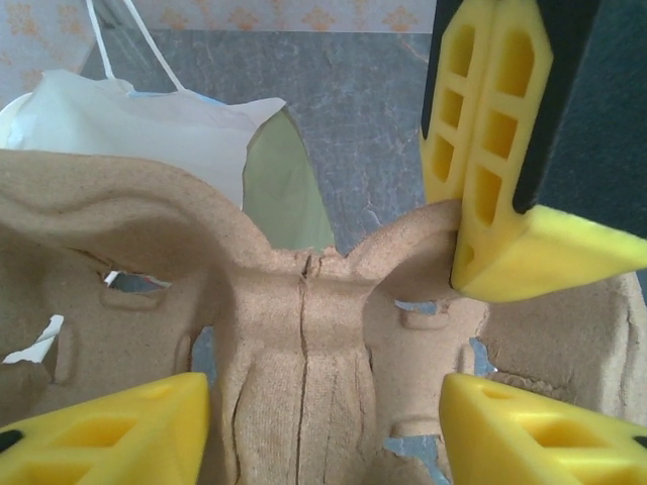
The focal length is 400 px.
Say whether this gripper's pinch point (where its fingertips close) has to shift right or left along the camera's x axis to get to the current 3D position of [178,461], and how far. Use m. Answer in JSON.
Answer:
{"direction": "left", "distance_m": 0.028}

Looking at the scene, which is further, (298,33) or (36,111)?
(298,33)

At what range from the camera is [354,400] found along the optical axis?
0.090m

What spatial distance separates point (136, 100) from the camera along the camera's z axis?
28.9 cm

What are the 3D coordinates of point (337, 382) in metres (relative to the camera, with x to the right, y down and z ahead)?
(0.004, 0.031, 0.088)

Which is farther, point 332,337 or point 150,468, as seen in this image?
point 332,337

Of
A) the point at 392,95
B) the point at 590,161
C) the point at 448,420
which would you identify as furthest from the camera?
the point at 392,95

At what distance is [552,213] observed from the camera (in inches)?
2.58

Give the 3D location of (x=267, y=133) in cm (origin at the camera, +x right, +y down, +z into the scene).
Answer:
(-3.4, -7.3, 26.5)

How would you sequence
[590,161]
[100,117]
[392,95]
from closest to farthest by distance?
[590,161] → [100,117] → [392,95]

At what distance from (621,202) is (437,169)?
0.141 ft

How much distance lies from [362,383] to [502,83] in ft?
0.224

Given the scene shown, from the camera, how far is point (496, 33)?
0.235ft

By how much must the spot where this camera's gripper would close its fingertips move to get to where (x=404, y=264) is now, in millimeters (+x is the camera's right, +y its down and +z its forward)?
(20, -30, 2)

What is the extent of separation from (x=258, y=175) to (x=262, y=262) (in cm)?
19.0

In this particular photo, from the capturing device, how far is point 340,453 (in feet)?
0.291

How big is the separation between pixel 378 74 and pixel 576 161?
0.591m

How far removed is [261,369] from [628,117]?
0.261 feet

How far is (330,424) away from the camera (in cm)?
8.8

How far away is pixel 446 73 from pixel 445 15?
0.013 m

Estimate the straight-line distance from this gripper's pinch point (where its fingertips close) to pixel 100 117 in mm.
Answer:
288

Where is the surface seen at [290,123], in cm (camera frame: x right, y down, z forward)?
(-2.0, -8.5, 28.1)

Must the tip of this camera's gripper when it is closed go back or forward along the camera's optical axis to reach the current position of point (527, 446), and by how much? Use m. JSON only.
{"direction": "back", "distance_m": 0.033}

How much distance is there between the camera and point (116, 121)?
0.951 feet

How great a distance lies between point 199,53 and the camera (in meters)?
0.670

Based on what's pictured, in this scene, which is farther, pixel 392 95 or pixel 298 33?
pixel 298 33

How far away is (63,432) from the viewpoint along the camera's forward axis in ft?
0.213
